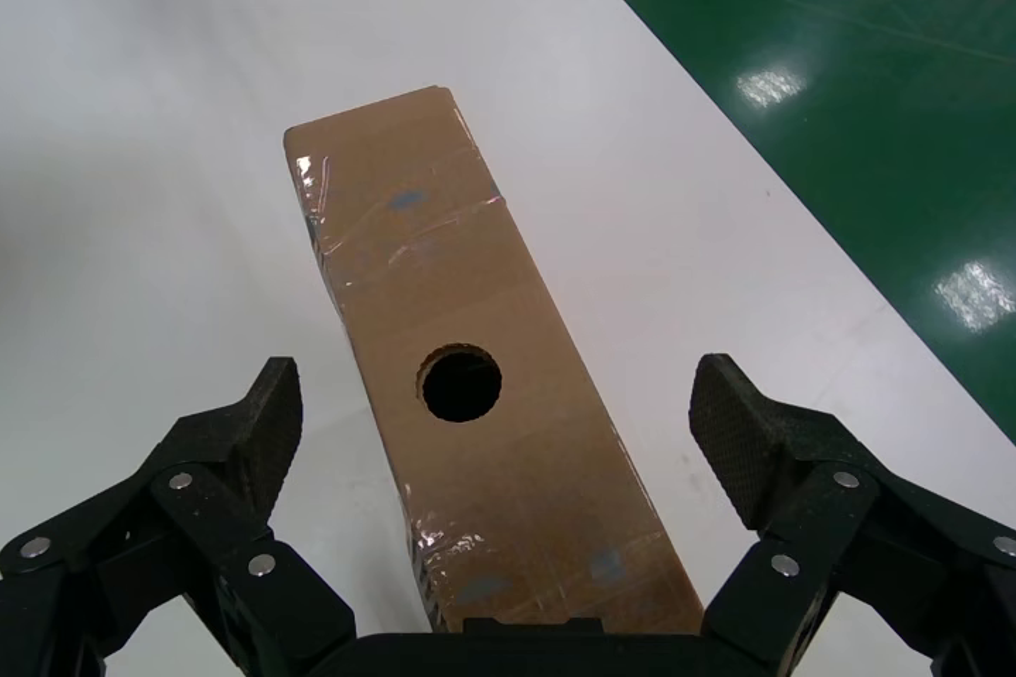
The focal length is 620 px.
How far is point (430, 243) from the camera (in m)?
0.156
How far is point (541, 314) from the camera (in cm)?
14.8
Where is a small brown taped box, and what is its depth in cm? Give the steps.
Location: (508, 522)
Endpoints: (381, 434), (572, 341)
Apparent size = √((572 - 381)² + (434 - 341)²) = 212 px
True size ≈ 4.9 cm
Distance = focal length · true size / apparent size = 620 · 4.9 / 212 = 14.3 cm
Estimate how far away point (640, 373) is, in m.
0.357
